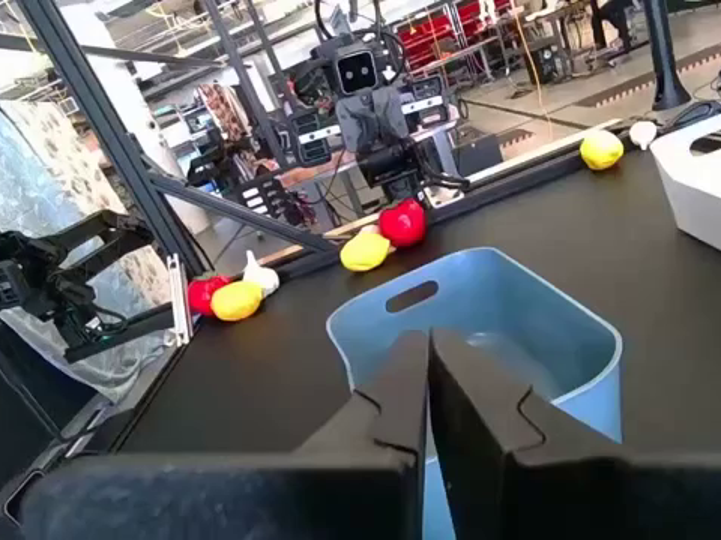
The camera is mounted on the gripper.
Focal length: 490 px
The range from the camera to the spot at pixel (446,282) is 41.4 cm.
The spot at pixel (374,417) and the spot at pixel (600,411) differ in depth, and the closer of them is the spot at pixel (374,417).
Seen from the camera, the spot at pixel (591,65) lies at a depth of 452.9 cm.
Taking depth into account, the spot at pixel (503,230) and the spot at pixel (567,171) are 18.6 cm apart.
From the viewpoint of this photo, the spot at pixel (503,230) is 61.1 cm away.
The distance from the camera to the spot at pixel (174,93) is 398.2 cm.
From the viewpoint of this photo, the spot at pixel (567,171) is 71.1 cm away.
